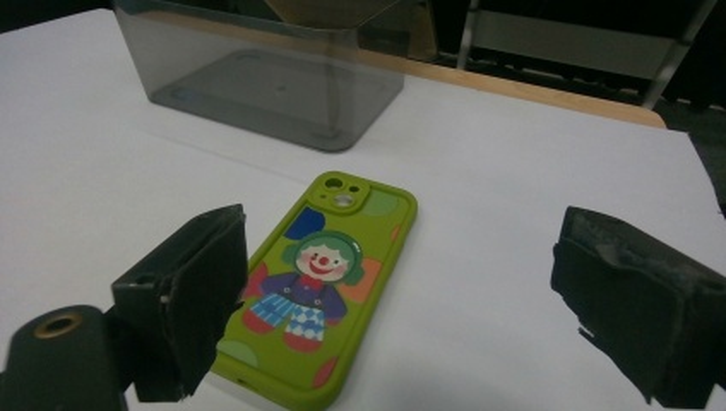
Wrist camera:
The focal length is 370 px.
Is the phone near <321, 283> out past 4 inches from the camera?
yes
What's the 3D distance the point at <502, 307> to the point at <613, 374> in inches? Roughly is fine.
The point at <502, 307> and the point at <613, 374> are 2 inches apart.
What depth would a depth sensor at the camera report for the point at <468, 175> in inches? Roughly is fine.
Judging by eye, the point at <468, 175> is 12 inches from the camera.
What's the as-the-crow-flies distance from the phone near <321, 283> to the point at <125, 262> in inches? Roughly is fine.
The vector from the phone near <321, 283> to the point at <125, 262> has a length of 5 inches.
